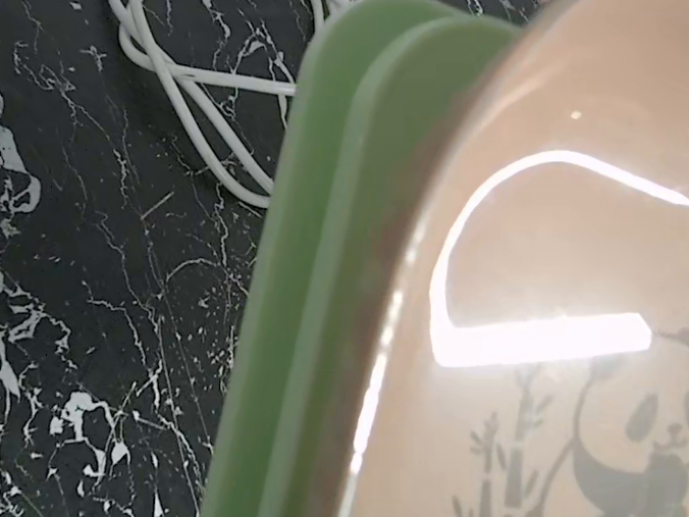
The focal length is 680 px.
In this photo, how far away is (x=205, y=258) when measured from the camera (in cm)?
40.7

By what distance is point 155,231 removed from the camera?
1.283 ft

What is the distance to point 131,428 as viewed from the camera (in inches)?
13.84

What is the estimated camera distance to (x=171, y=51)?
43.4cm

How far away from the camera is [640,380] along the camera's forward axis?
12.3 cm

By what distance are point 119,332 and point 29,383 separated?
0.052 metres

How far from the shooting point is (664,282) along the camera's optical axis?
0.122 meters

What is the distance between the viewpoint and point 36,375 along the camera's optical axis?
1.084 feet

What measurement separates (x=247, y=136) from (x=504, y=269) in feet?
1.194

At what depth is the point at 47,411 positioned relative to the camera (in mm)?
329

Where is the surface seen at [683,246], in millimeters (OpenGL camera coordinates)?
(57, 2, -122)

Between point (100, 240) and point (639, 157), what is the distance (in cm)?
31.5

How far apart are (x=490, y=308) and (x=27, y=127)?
33.0cm

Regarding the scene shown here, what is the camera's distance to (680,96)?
4.26 inches

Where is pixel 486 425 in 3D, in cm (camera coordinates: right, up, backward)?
(2.2, -2.4, -11.3)

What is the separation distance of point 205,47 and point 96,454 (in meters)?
0.255

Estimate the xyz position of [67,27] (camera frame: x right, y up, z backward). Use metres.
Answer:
(-0.169, 0.132, -0.395)
